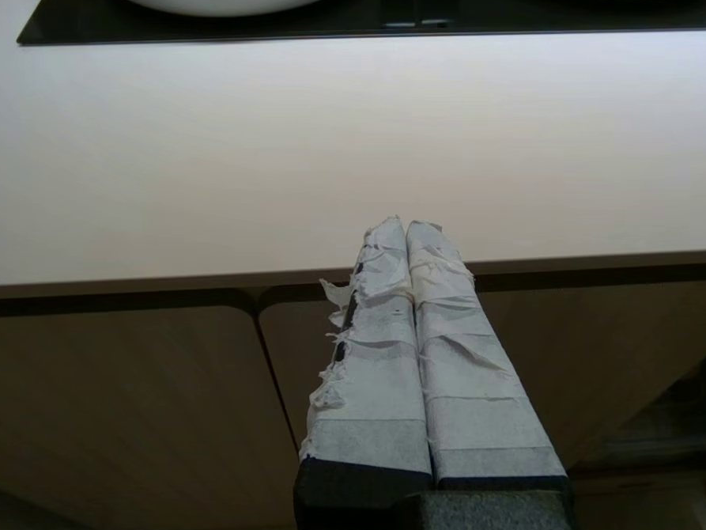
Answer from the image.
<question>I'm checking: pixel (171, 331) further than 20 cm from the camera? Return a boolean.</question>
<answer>True</answer>
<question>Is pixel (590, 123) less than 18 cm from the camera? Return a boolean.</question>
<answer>False</answer>
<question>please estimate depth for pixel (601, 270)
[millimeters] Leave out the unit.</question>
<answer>356</answer>
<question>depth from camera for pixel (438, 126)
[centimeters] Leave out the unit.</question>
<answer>40.6</answer>
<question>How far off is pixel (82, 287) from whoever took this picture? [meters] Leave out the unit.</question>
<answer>0.330</answer>
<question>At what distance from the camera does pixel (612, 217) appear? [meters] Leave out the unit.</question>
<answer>0.352</answer>
